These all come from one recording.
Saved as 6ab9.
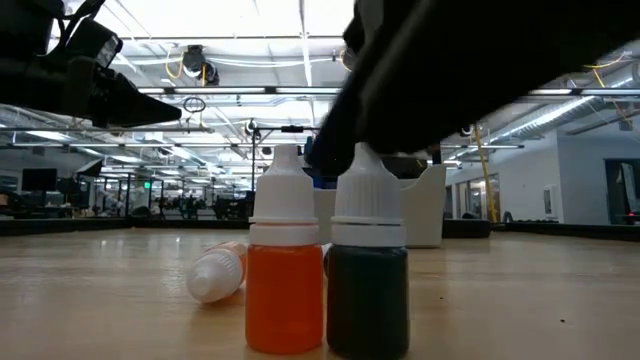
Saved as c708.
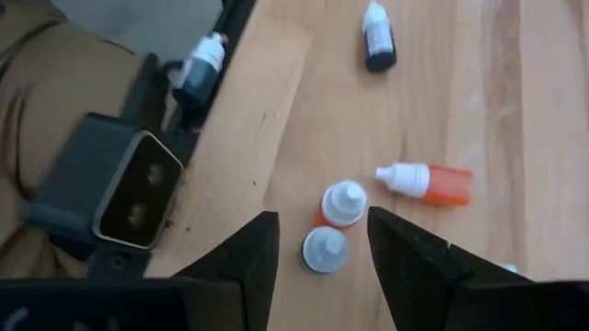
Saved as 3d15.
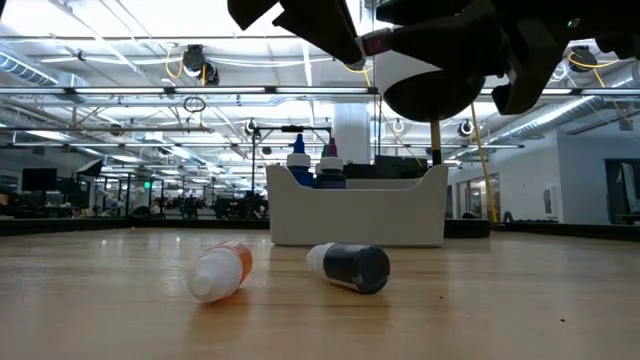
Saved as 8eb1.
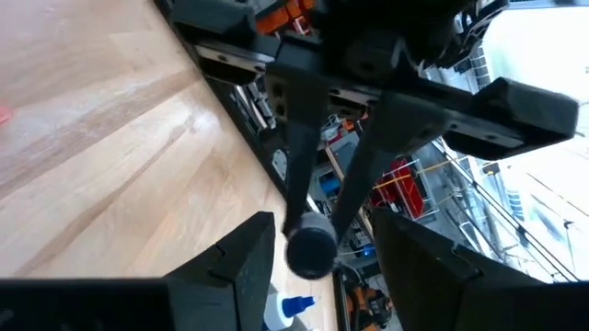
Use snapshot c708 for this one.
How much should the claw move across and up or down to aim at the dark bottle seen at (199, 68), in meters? left 0.065 metres and up 0.049 metres
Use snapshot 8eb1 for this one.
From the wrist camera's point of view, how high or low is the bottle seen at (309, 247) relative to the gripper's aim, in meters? down 0.008 metres
